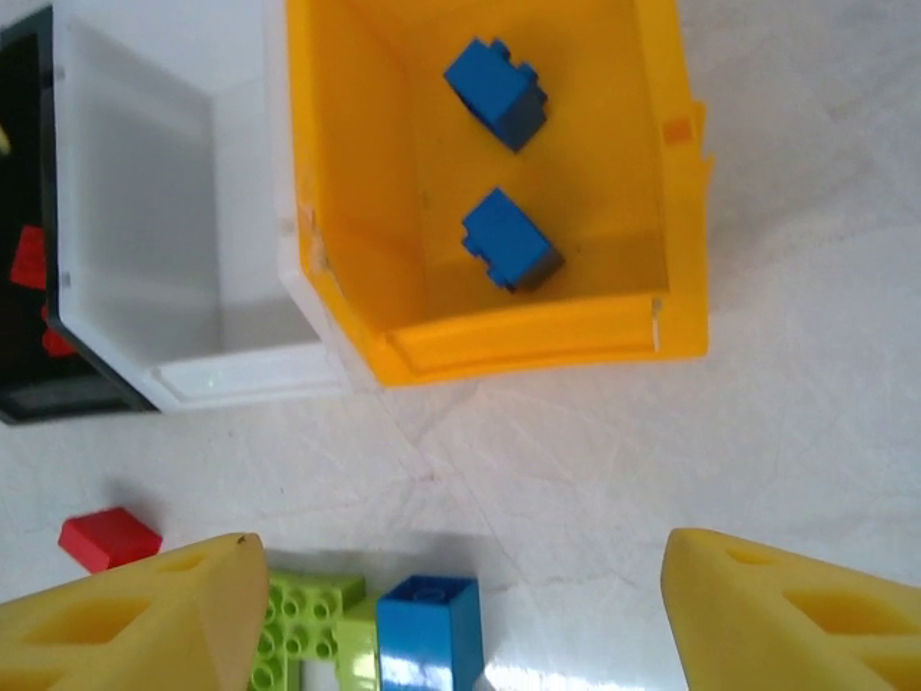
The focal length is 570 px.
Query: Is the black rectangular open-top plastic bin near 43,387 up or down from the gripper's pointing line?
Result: down
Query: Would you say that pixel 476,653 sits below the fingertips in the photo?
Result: yes
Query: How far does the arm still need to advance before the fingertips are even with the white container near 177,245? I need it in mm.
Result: 193
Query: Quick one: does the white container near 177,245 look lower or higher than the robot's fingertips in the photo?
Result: higher
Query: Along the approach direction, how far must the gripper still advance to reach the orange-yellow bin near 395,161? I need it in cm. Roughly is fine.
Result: 18
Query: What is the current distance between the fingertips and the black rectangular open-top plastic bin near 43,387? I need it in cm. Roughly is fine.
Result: 29
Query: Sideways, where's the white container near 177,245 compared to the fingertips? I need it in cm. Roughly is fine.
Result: 13 left
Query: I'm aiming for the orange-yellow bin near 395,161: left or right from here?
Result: left
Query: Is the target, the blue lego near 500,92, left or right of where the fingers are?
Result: right
